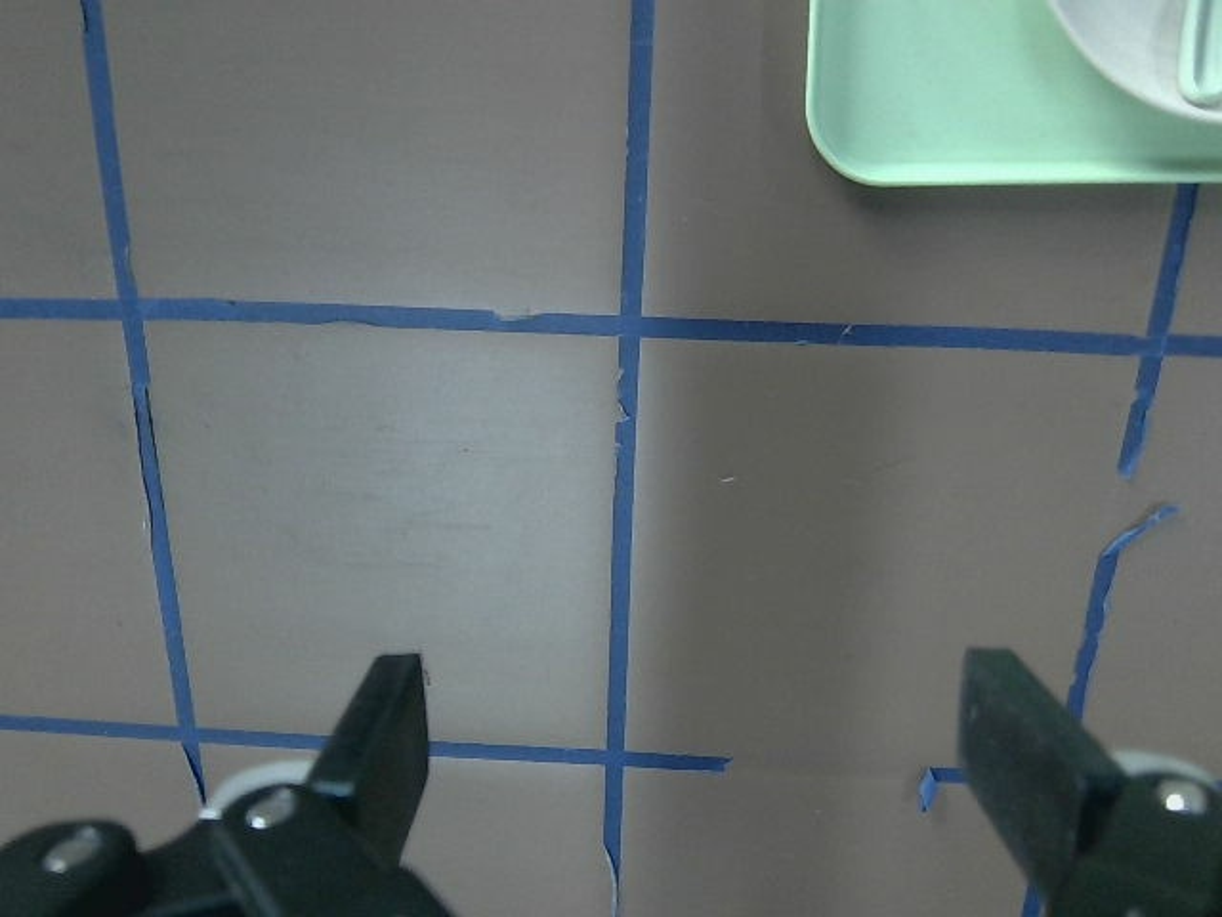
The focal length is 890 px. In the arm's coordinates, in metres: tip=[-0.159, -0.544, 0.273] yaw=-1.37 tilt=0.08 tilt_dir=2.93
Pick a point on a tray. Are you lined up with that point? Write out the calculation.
Tray: at (927, 90)
Where the gripper would land: (682, 376)
Error right in the picture ≈ 0.103 m
Error up in the picture ≈ 0.122 m
Picture right, in the arm's axes = (cos(yaw), sin(yaw)) = (cos(-1.37), sin(-1.37)) = (0.199, -0.980)
Picture up, in the arm's axes = (-sin(yaw), cos(yaw)) = (0.980, 0.199)
Move = error right × picture right + error up × picture up = 0.103 × (0.199, -0.980) + 0.122 × (0.980, 0.199) = (0.140, -0.077) m
Goal = tip + move = (-0.159, -0.544) + (0.140, -0.077) = (-0.019, -0.621) m
Distance to move = √(0.140² + (-0.077)²) = 0.160 m
Lined up (within 0.02 m)? 0.160 ≥ 0.02, so no
